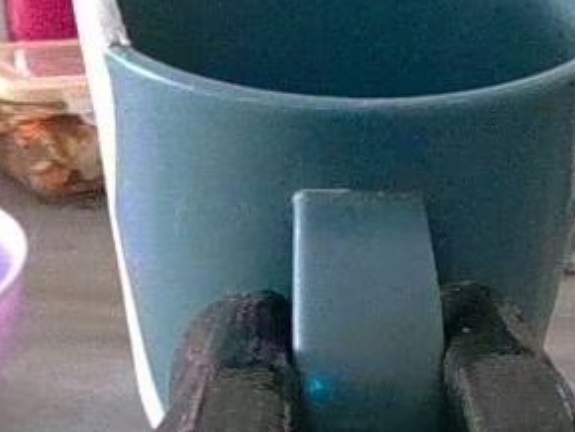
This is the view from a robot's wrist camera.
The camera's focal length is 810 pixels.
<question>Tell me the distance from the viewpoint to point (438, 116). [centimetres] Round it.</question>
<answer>I'd estimate 9 centimetres.</answer>
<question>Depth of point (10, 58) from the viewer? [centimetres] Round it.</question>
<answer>I'd say 46 centimetres.</answer>
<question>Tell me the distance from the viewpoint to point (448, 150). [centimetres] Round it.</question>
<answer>Its depth is about 9 centimetres.</answer>
